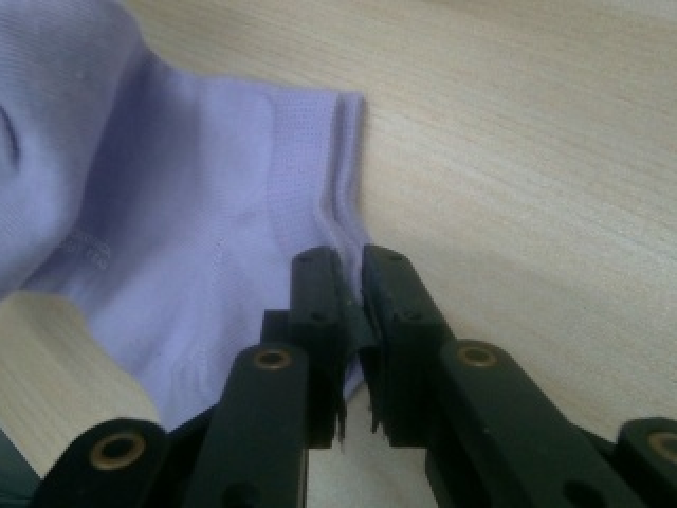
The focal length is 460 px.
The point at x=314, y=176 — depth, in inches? 4.6
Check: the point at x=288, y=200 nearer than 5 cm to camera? no
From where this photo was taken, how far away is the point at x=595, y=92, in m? 0.111
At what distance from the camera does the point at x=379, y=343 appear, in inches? 3.1
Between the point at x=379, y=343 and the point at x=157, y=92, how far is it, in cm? 11.1
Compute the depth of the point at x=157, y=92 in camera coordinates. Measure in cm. 14.0
